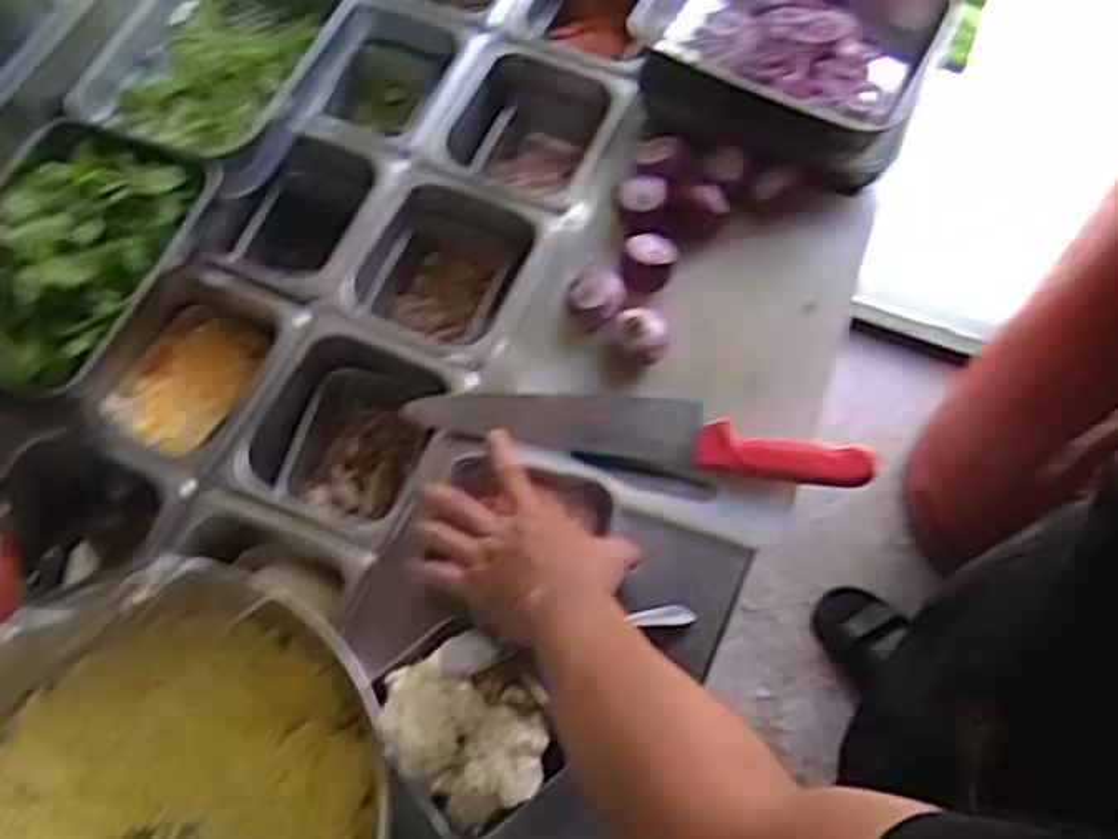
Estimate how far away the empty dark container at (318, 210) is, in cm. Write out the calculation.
Edge pixels: (344, 138), (264, 285)
Real span ~ 16.2 cm
Apparent span = sqrt((344 - 264)**2 + (285 - 138)**2) = 167 px
Focal length ~ 980 px
Depth = focal length * real span / apparent span = 980 * 16.2 / 167 = 95.1 cm
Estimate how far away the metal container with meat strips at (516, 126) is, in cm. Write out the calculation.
Edge pixels: (460, 85), (600, 158)
Real span ~ 16.1 cm
Apparent span = sqrt((600 - 460)**2 + (158 - 85)**2) = 158 px
Depth = focal length * real span / apparent span = 980 * 16.1 / 158 = 99.9 cm
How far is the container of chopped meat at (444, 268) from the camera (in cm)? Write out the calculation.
Edge pixels: (490, 197), (413, 345)
Real span ~ 15.7 cm
Apparent span = sqrt((490 - 413)**2 + (345 - 197)**2) = 167 px
Depth = focal length * real span / apparent span = 980 * 15.7 / 167 = 92.1 cm
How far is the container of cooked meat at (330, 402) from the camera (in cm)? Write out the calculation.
Edge pixels: (379, 334), (296, 515)
Real span ~ 17.3 cm
Apparent span = sqrt((379 - 296)**2 + (515 - 334)**2) = 199 px
Depth = focal length * real span / apparent span = 980 * 17.3 / 199 = 85.2 cm
